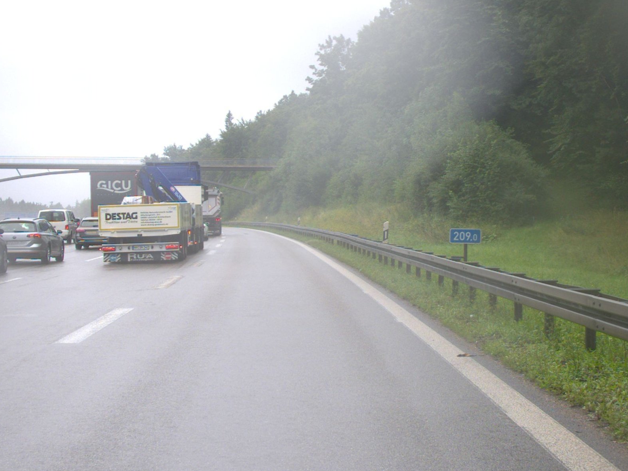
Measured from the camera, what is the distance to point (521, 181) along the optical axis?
190ft

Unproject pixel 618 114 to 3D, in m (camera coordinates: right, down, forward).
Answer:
(12.71, -5.01, 56.64)

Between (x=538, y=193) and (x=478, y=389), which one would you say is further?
(x=538, y=193)

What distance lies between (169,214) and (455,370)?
30025 mm

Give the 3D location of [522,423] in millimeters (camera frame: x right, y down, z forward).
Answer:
(1501, 1349, 9792)

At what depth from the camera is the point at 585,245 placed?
47.0 metres

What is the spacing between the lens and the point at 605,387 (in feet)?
36.3

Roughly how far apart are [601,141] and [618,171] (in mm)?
1565

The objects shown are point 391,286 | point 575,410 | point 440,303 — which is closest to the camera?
point 575,410

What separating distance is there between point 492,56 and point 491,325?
184ft

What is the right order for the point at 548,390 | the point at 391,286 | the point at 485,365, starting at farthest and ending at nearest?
the point at 391,286, the point at 485,365, the point at 548,390

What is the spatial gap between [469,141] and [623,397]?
50.8 m

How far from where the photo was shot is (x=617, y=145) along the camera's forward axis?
2317 inches

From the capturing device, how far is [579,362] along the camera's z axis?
12.8m

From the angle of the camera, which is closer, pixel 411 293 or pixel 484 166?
pixel 411 293

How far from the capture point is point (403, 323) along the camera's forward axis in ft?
61.8

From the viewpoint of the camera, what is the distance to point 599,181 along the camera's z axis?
61.9 meters

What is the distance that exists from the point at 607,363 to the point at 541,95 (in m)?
65.2

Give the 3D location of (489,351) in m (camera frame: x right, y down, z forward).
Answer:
(1.91, 1.25, 14.80)

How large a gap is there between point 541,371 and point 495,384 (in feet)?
2.15

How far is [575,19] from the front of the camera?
6072 centimetres

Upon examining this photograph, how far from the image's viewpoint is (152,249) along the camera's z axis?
42.5 meters

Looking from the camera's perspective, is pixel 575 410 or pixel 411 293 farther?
pixel 411 293
